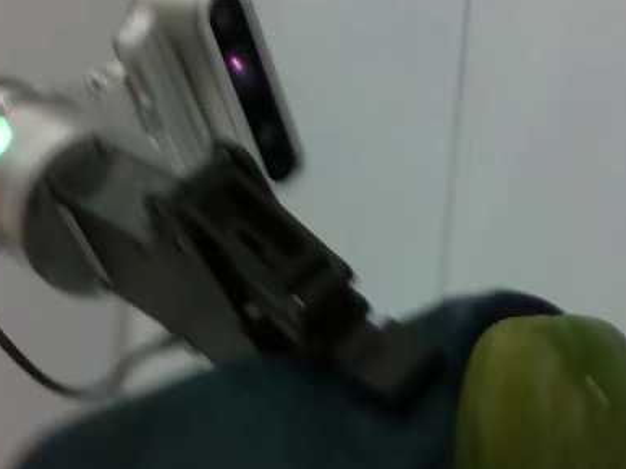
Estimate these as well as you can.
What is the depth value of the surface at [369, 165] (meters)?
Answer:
0.812m
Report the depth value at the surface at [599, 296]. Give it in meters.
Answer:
0.563m
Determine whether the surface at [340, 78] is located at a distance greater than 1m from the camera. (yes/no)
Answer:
No
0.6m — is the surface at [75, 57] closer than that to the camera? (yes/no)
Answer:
No
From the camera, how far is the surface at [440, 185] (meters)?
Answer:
0.718m
